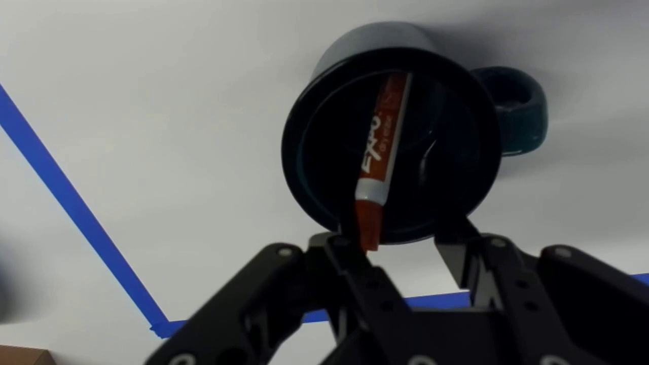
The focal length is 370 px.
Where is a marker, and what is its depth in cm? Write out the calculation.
Pixel: (380, 142)
Endpoints: (363, 157), (394, 163)
Apparent size = √((394 − 363)² + (163 − 157)²) = 32 px
Real size ≈ 1.7 cm
Depth = focal length × real size / apparent size = 370 × 1.7 / 32 = 19.7 cm
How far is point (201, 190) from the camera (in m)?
0.311
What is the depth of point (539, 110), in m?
0.179
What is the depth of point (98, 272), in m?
0.380
